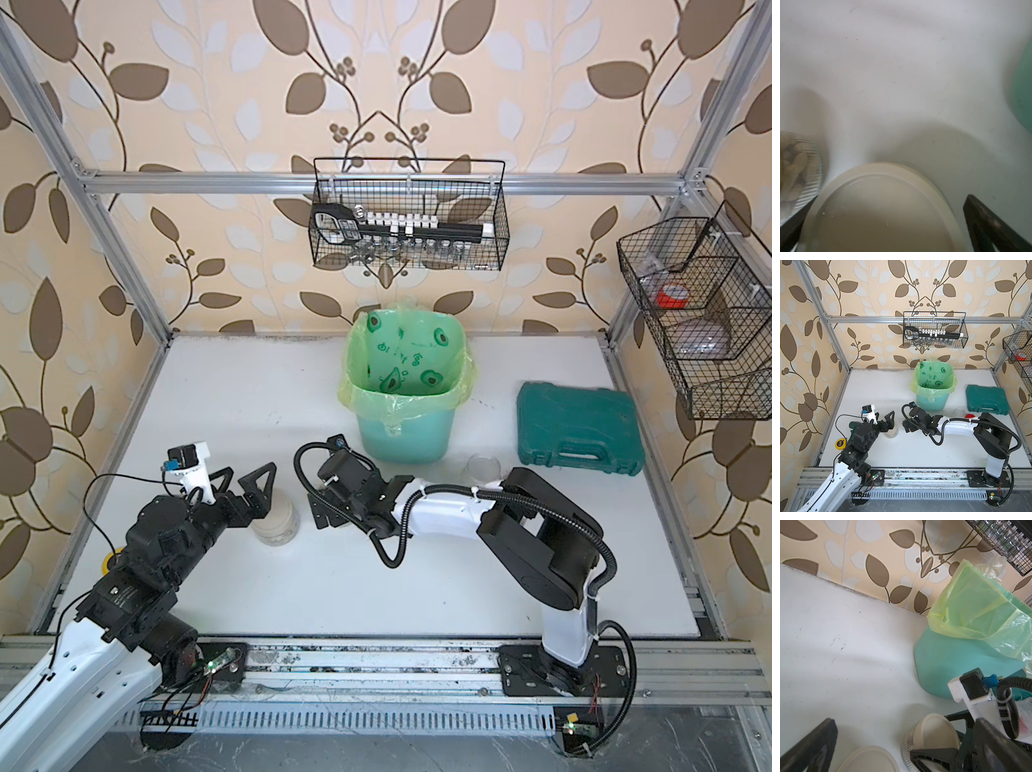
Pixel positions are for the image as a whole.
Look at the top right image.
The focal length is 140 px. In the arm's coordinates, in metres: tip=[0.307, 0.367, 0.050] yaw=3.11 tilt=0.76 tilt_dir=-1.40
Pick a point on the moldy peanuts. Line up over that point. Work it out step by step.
Moldy peanuts: at (793, 170)
Where the gripper would land: (901, 193)
Gap right in the picture: about -0.083 m
Gap up in the picture: about 0.018 m
Picture right, in the arm's axes = (cos(yaw), sin(yaw)) = (cos(3.11), sin(3.11)) = (-1.000, 0.032)
Picture up, in the arm's axes = (-sin(yaw), cos(yaw)) = (-0.032, -1.000)
Move = gap right * picture right + gap up * picture up = -0.083 * (-1.000, 0.032) + 0.018 * (-0.032, -1.000) = (0.082, -0.021) m
New position = tip + move = (0.307, 0.367) + (0.082, -0.021) = (0.389, 0.346) m
Distance to move = sqrt(0.082^2 + (-0.021)^2) = 0.085 m
Lined up to begin with (within 0.02 m)? 0.085 >= 0.02, so no
